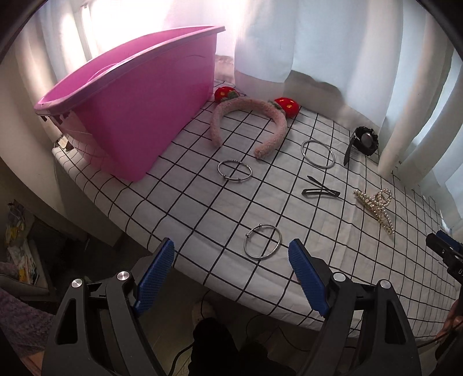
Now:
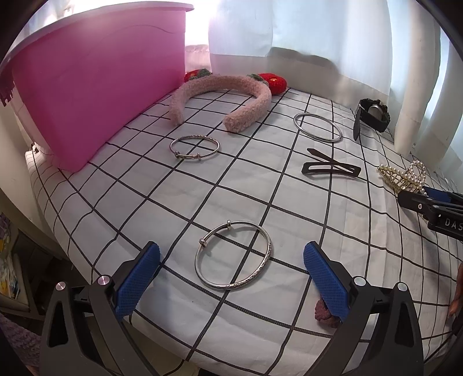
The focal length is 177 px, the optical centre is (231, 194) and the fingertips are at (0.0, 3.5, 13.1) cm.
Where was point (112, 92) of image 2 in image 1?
[165, 117]
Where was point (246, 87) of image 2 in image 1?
[267, 112]
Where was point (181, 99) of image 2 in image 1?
[219, 123]
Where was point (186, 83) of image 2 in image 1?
[219, 105]
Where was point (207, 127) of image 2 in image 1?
[240, 152]
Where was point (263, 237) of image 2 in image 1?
[277, 232]
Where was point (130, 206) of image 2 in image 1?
[198, 212]
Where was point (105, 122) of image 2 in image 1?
[159, 141]
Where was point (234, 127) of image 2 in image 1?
[261, 157]
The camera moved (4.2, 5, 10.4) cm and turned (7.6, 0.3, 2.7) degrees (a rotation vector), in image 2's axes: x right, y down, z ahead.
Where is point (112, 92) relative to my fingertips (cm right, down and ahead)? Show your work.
In image 1: (165, 117)
Lens distortion: too large to triangulate
Depth ≈ 16.3 cm
Right of the camera ≈ -15.6 cm
Down from the camera ≈ -13.3 cm
Offset = (right, down, depth) − fingertips = (-15.6, -13.3, 16.3) − (0.0, 3.5, 13.1) = (-15.6, -16.8, 3.2) cm
Between the fingers? no
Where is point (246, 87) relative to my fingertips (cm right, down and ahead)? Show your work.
In image 1: (267, 112)
Lens distortion: too large to triangulate
Depth ≈ 26.2 cm
Right of the camera ≈ 2.5 cm
Down from the camera ≈ -18.1 cm
Offset = (right, down, depth) − fingertips = (2.5, -18.1, 26.2) − (0.0, 3.5, 13.1) = (2.5, -21.6, 13.1) cm
Between the fingers? no
